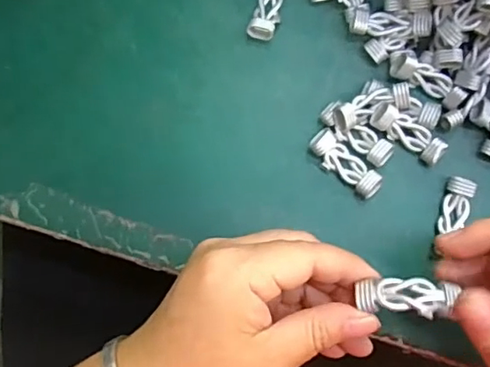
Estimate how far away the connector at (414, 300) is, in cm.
24.0
